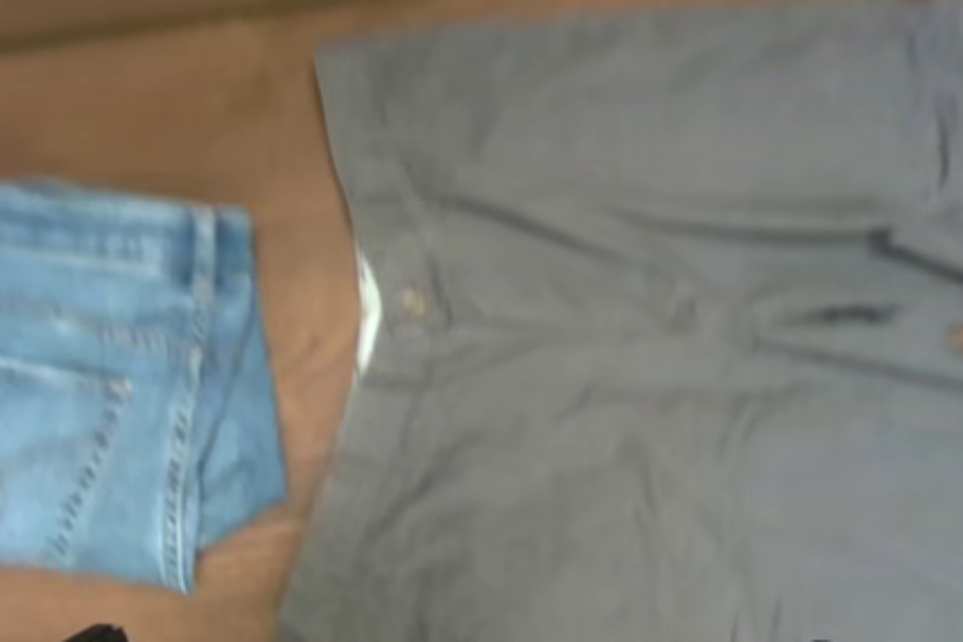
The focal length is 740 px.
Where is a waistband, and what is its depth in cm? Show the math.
Location: (44, 215)
Endpoints: (73, 258), (81, 188)
Apparent size = √((81 − 73)² + (258 − 188)²) = 70 px
Physical size ≈ 4.3 cm
Depth = focal length × physical size / apparent size = 740 × 4.3 / 70 = 45.5 cm
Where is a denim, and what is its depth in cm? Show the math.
Location: (68, 450)
Endpoints: (50, 569), (99, 192)
Apparent size = √((99 − 50)² + (569 − 192)²) = 380 px
Physical size ≈ 23.0 cm
Depth = focal length × physical size / apparent size = 740 × 23.0 / 380 = 44.8 cm
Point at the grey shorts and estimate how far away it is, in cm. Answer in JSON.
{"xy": [686, 466], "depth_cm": 49.3}
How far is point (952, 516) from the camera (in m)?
0.490
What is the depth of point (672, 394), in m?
0.502
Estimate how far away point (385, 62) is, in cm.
54.3
